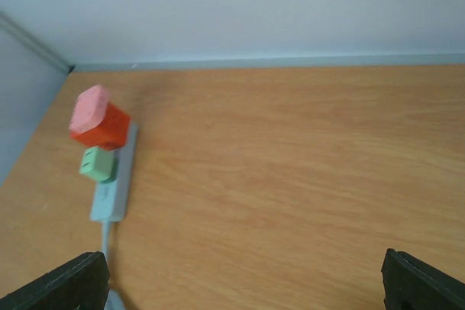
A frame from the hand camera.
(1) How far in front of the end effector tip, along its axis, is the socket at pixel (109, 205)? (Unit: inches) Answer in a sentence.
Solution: The socket at pixel (109, 205) lies ahead of the gripper tips, along the gripper axis, by 11.4 inches.
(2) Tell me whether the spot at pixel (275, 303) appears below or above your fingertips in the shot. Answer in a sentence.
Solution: In the shot, the spot at pixel (275, 303) is below the fingertips.
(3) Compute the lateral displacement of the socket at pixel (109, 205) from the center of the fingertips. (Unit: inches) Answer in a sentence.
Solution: Lining my fingers up with the socket at pixel (109, 205) takes a sideways move of 7.7 inches left.
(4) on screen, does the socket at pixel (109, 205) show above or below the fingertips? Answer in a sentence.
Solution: In the photo, the socket at pixel (109, 205) is above the fingertips.
